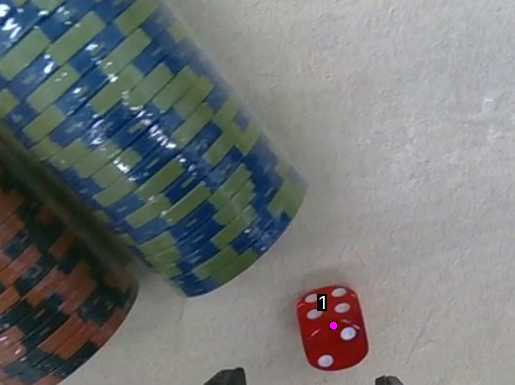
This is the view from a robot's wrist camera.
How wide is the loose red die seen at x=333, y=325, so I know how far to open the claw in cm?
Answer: 1.8 cm.
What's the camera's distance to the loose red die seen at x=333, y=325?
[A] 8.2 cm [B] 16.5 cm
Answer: [B] 16.5 cm
